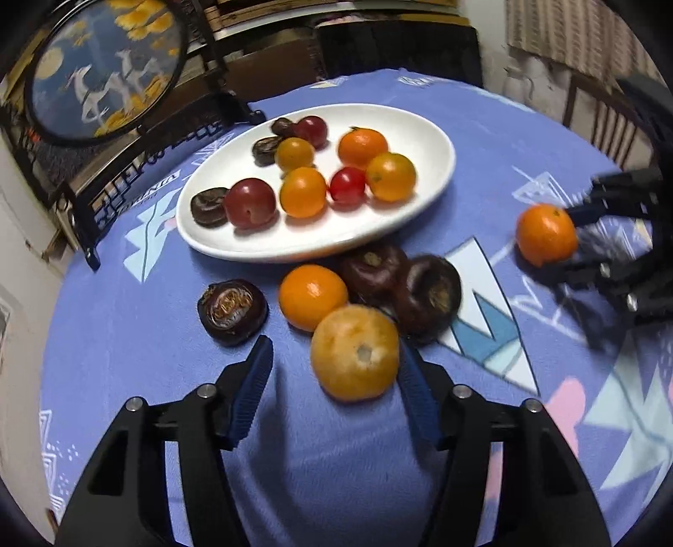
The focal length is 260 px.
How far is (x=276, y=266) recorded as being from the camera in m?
0.177

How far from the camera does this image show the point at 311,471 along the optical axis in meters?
0.097

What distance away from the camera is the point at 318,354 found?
10.4 centimetres

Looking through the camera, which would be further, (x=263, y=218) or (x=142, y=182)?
(x=142, y=182)

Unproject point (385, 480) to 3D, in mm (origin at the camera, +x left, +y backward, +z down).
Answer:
(-24, -88, 92)

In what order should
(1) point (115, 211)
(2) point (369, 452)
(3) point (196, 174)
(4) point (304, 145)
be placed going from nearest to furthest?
(2) point (369, 452)
(4) point (304, 145)
(3) point (196, 174)
(1) point (115, 211)

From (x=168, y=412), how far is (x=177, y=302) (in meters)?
0.132

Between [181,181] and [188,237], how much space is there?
0.227m

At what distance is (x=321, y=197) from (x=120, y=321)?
0.214 m

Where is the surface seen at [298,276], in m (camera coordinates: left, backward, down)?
(0.018, -0.131, 0.000)

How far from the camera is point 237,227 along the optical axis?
0.597 ft

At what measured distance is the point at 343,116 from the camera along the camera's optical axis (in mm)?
272

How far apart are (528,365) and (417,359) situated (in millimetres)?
74

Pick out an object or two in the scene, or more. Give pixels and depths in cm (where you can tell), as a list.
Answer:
- bright orange (545, 234): 11.4 cm
- white oval plate (425, 126): 21.1 cm
- black stand (109, 71)

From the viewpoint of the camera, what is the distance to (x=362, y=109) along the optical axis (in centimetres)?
26.1

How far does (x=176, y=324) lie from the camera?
0.538ft

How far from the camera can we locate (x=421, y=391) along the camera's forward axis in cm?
8.1

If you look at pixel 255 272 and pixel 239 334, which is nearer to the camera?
pixel 239 334
